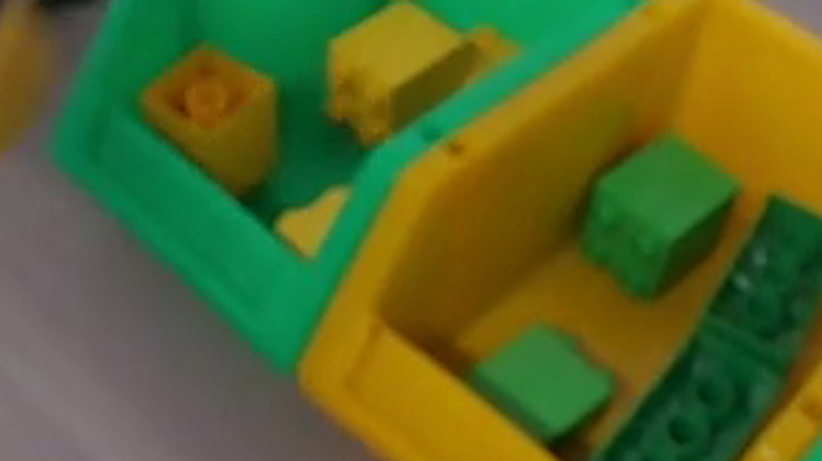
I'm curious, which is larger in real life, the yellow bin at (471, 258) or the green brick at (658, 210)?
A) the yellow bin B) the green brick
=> A
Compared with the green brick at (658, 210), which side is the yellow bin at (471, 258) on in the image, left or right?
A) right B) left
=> B
